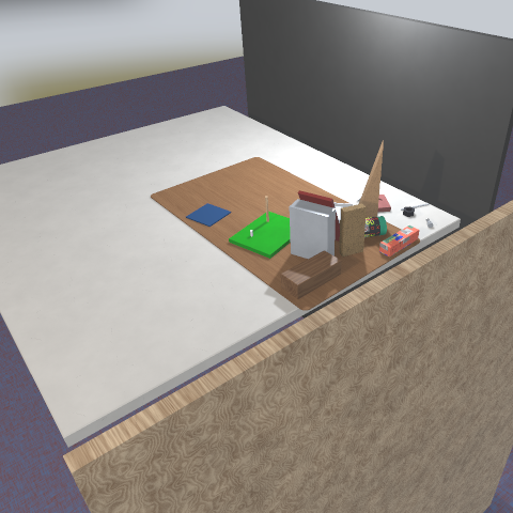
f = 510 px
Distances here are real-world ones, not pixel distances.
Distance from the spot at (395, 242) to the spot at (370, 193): 13.8 centimetres
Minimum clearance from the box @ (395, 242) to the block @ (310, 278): 12.0 centimetres
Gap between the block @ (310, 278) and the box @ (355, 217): 4.6 centimetres
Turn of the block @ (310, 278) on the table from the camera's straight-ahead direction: 55 deg
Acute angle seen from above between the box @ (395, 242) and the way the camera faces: 54 deg
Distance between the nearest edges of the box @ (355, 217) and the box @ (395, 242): 3.5 centimetres
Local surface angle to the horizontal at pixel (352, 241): 90 deg
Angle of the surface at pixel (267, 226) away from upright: 89 deg
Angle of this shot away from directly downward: 55 deg
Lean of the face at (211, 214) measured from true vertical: 90 deg
